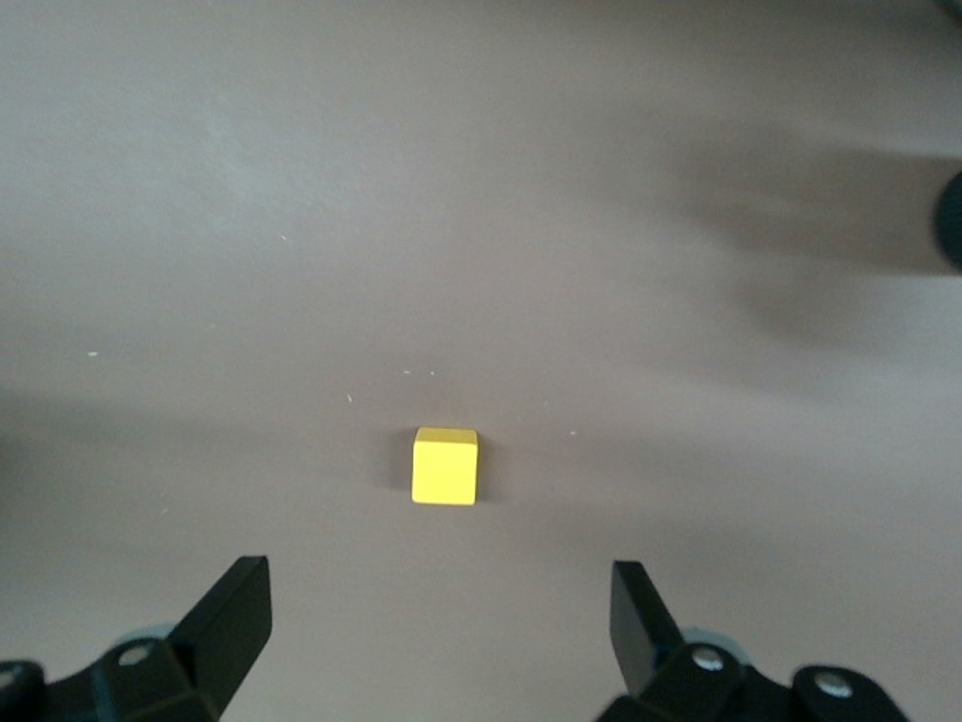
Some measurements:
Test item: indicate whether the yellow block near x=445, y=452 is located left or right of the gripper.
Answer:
Left.
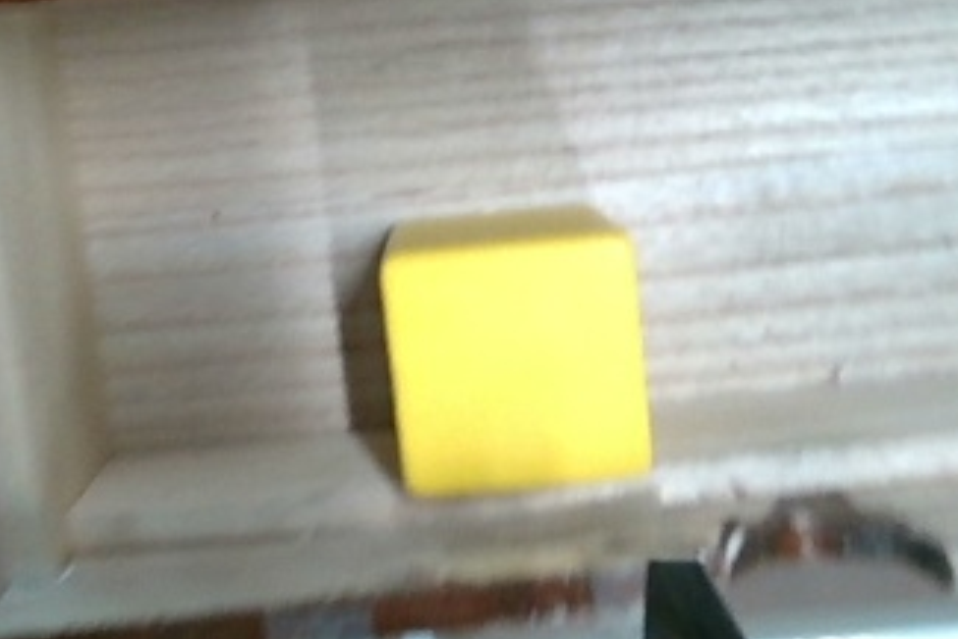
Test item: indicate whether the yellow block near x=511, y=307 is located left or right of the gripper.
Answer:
Right.
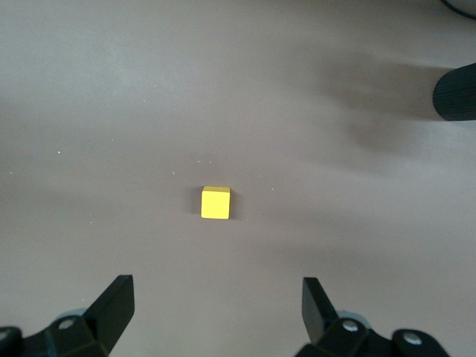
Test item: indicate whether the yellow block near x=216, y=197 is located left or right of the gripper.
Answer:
Left.
